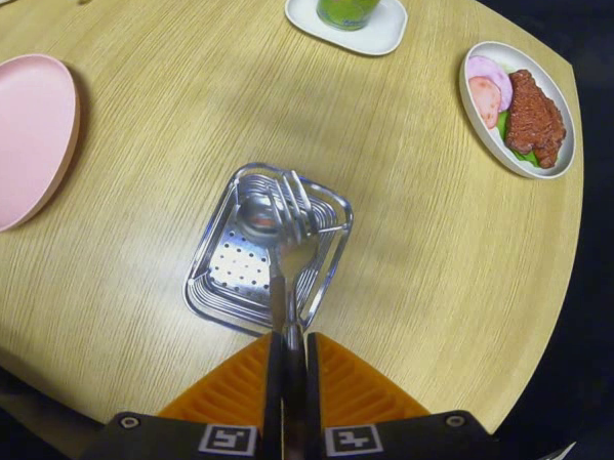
Point to a food plate, then give the depth in inches. Answer: (518,111), 12.1 inches
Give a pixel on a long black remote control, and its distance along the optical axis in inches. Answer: long black remote control not visible
How far is point (93,1) from where the picture was taken? [inches] Answer: 10.2 inches
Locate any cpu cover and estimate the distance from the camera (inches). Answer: no cpu cover in view
Estimate the distance that separates point (176,134) and point (379,129). [inches] Answer: 7.4 inches
